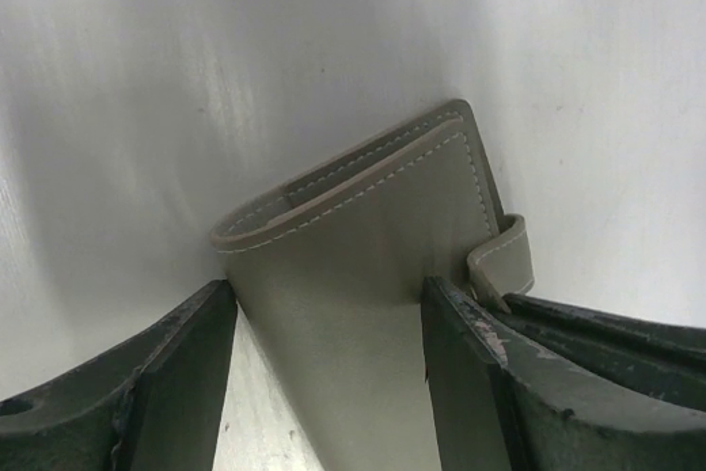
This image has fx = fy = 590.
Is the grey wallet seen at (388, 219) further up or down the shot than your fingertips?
Up
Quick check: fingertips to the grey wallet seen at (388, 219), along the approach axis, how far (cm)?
1.1 cm
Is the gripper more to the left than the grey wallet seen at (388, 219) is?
Yep
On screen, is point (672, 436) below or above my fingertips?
Below
